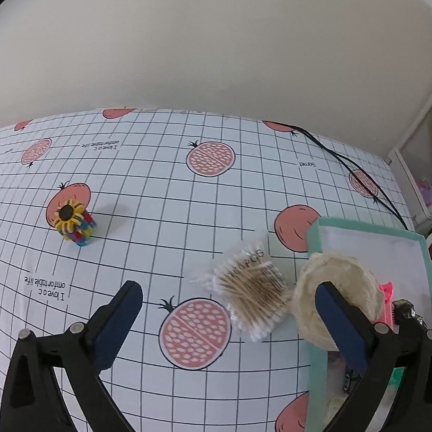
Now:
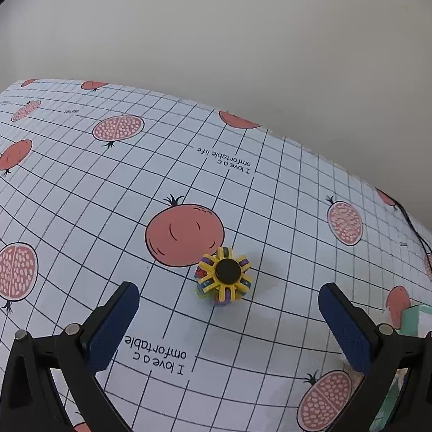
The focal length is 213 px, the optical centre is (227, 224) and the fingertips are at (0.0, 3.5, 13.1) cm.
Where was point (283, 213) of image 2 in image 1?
[139, 168]
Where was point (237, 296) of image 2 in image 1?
[72, 228]
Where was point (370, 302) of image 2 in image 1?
[244, 224]
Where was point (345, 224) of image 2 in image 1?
[210, 159]
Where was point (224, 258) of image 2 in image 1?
[64, 205]
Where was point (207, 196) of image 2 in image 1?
[83, 175]
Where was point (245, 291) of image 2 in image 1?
[78, 224]
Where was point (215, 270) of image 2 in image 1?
[59, 214]
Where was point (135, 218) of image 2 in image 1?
[41, 205]
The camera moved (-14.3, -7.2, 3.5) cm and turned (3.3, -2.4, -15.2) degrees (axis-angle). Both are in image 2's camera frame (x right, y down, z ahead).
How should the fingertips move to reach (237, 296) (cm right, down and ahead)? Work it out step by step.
In image 1: (72, 228)
Lens distortion: too large to triangulate
Depth ≈ 13.9 cm
Right of the camera ≈ 0.7 cm
Down from the camera ≈ 4.9 cm
Offset = (right, down, depth) - fingertips = (0.7, 4.9, 13.9) - (0.0, 3.5, 13.1) = (0.7, 1.4, 0.8) cm
Between the fingers? maybe
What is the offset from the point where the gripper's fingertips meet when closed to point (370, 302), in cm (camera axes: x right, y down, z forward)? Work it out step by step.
In image 1: (244, 224)
Lens distortion: too large to triangulate
Depth ≈ 19.7 cm
Right of the camera ≈ 17.0 cm
Down from the camera ≈ 9.2 cm
Offset = (right, down, depth) - fingertips = (17.0, 9.2, 19.7) - (0.0, 3.5, 13.1) = (17.0, 5.7, 6.6) cm
Between the fingers? no
